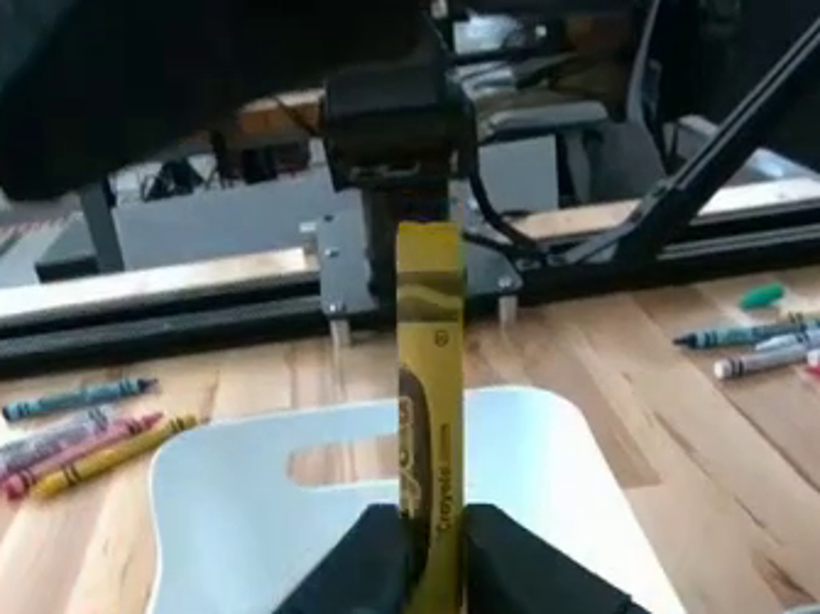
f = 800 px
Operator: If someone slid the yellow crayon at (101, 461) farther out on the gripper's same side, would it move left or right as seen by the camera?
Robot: left
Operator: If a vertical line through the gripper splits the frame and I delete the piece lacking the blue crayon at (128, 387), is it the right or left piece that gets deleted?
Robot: right
